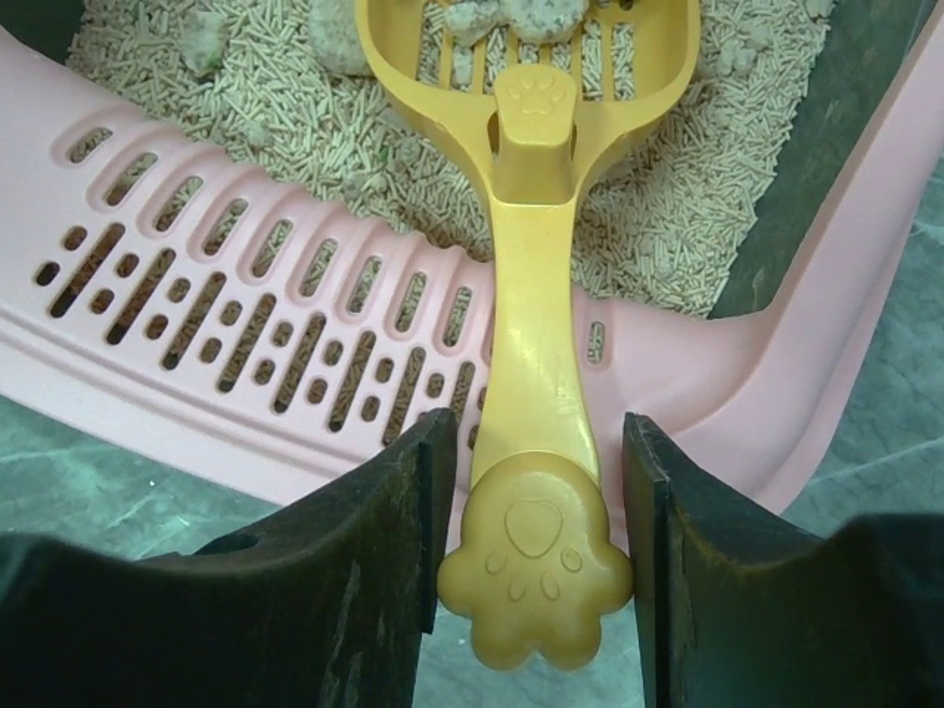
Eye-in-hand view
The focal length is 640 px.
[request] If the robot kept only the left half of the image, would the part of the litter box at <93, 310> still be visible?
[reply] yes
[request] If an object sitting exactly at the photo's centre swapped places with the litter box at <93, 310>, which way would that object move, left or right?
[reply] left
